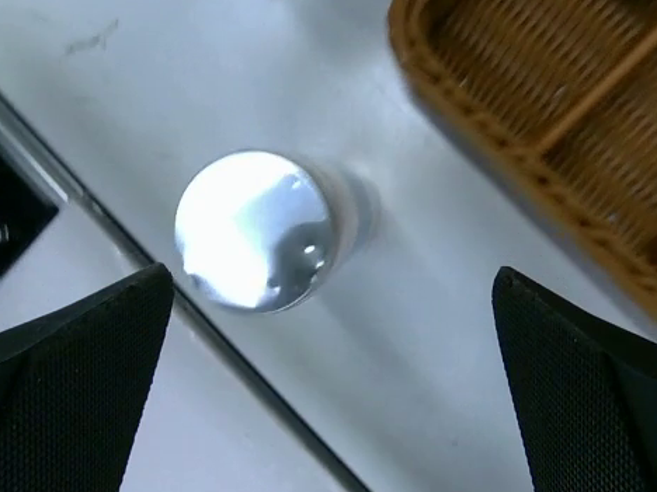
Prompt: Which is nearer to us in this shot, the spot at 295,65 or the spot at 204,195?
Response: spot at 204,195

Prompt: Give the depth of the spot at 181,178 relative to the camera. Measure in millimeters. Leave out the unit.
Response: 350

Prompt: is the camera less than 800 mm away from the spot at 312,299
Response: Yes.

